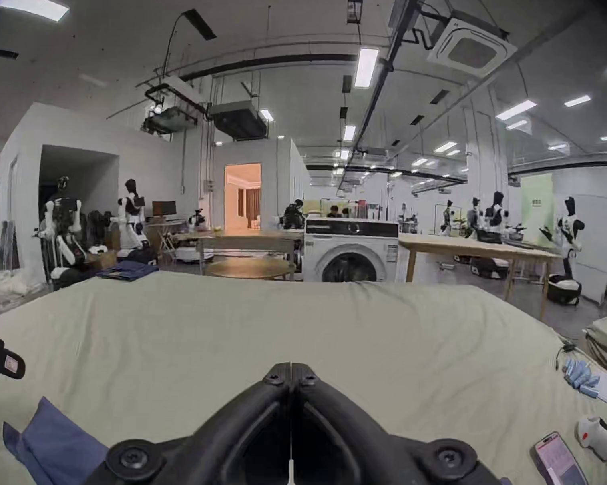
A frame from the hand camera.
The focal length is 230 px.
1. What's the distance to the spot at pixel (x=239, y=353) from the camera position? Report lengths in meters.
0.43
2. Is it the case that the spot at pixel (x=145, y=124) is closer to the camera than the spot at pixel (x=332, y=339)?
No
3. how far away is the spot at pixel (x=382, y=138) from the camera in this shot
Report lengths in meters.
8.31
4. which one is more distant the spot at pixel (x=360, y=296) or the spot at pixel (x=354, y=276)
spot at pixel (x=354, y=276)
